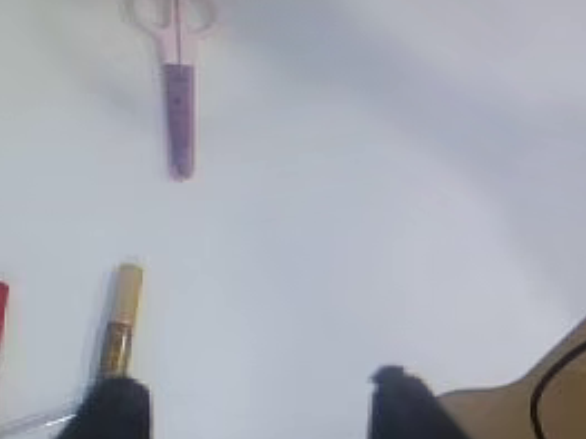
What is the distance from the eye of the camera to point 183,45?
2.045 ft

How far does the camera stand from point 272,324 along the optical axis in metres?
0.584

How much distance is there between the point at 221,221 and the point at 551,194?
216mm

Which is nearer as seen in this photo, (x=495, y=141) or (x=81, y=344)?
(x=81, y=344)

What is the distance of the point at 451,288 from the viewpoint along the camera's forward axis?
2.070 ft

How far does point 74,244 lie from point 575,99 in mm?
346

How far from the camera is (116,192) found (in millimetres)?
577

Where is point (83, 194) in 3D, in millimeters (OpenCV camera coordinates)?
(-110, -13, 570)

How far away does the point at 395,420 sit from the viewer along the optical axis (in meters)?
0.107

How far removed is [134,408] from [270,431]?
0.462 meters

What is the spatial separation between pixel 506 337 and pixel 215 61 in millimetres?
229

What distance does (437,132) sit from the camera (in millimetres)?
666

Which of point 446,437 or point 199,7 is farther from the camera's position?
point 199,7

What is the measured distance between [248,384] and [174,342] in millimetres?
44

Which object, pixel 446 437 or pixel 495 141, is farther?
pixel 495 141

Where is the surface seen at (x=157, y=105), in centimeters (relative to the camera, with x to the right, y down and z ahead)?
(-7.6, -6.3, 60.5)

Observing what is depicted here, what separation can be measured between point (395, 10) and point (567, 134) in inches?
5.29

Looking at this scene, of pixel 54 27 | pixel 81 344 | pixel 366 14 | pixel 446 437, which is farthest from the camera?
pixel 366 14

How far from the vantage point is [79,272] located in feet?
1.821

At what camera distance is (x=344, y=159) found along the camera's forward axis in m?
0.636

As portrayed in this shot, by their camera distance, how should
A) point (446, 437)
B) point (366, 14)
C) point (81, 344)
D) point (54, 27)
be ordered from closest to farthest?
point (446, 437)
point (81, 344)
point (54, 27)
point (366, 14)

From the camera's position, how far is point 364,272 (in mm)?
615

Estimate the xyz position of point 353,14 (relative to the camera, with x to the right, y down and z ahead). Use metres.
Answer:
(0.037, -0.127, 0.676)
